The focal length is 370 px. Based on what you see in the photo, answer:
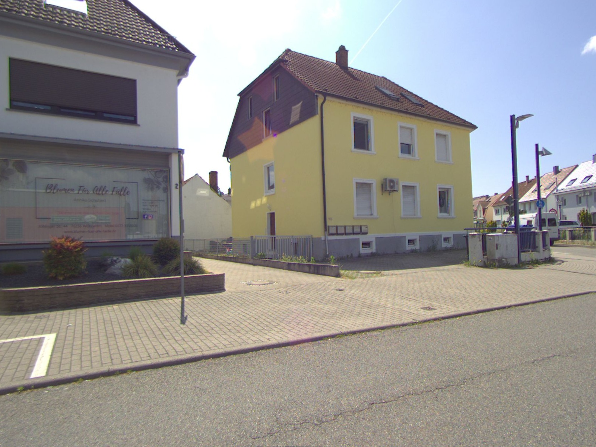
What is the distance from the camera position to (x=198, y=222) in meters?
29.3

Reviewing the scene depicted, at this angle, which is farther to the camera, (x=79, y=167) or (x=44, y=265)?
(x=79, y=167)

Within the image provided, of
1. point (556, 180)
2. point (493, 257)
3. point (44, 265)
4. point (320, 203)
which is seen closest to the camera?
point (44, 265)

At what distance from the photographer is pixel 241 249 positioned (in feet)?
52.4

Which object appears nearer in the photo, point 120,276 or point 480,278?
point 120,276

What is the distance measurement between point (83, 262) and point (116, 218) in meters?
3.08

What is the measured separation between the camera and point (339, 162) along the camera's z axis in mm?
17073

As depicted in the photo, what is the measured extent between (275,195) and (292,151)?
2.65 m

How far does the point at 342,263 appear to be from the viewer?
13596 mm

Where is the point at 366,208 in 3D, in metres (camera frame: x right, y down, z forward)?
(3.39, -0.69, 18.11)

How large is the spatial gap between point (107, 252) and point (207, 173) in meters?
21.5

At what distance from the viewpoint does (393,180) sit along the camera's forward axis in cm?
1825

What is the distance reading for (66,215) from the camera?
10721mm

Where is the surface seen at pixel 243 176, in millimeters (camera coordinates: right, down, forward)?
(-3420, -2815, 22823)

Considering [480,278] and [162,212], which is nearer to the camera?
[480,278]

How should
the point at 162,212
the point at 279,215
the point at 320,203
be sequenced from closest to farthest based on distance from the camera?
the point at 162,212 → the point at 320,203 → the point at 279,215

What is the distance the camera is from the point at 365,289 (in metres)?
8.11

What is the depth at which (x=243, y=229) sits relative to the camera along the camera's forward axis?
2287cm

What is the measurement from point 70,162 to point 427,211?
16886 mm

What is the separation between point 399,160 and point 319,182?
5.47 meters

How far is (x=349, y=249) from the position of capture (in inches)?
676

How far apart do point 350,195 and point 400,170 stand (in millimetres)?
3842

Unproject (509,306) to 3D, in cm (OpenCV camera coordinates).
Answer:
(397, 149, 693)
